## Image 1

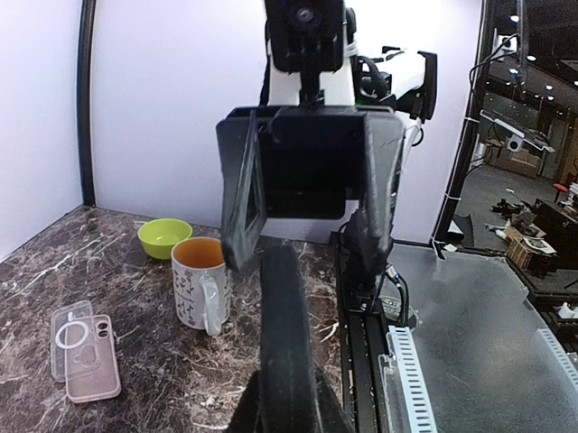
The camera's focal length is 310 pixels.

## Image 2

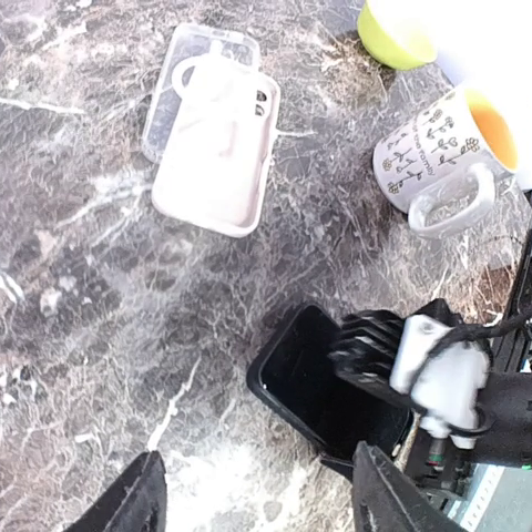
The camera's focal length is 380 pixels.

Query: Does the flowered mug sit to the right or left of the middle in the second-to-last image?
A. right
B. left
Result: B. left
